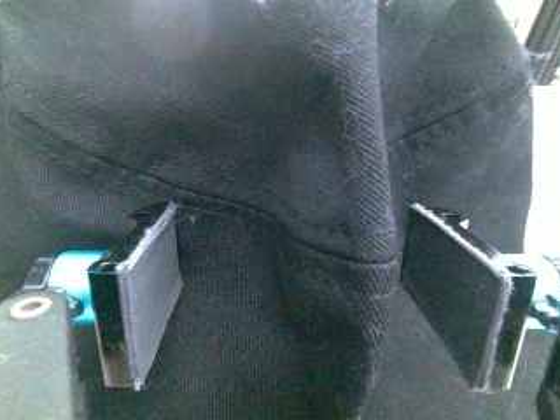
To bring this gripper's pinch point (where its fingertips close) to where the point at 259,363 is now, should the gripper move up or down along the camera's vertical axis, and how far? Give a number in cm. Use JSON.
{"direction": "down", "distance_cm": 3.6}

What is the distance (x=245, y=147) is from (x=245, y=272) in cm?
3.4

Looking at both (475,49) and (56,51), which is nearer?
(56,51)

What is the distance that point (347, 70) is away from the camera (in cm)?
7.8

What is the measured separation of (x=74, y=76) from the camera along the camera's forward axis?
0.09 m

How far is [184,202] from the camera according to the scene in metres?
0.09

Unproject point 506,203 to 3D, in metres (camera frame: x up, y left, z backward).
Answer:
(0.002, -0.064, -0.112)

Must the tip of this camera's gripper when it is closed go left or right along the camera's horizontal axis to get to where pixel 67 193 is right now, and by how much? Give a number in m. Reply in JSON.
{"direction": "left", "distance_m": 0.057}

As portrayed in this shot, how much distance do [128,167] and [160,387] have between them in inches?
2.29

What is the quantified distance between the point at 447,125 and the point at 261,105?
0.202 ft

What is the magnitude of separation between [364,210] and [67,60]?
78mm

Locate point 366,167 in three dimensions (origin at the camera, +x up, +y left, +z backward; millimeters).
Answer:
(9, -19, -84)

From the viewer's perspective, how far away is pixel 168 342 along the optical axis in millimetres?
90

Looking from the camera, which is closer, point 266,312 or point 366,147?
point 366,147

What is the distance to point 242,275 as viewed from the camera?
0.341ft

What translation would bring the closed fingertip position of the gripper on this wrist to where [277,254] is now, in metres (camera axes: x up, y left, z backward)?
(-0.004, 0.003, 0.013)

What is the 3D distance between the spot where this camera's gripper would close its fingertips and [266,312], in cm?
2.3

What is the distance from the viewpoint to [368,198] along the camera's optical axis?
8.6 centimetres

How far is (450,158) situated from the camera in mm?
113

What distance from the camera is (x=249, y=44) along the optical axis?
82 millimetres

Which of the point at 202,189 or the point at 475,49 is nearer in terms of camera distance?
the point at 202,189

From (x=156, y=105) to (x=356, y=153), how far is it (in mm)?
48

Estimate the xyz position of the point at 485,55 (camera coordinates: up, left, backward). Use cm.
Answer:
(4.6, -6.1, -11.6)

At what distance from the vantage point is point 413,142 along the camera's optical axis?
0.387ft

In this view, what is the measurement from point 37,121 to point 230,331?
7.3cm
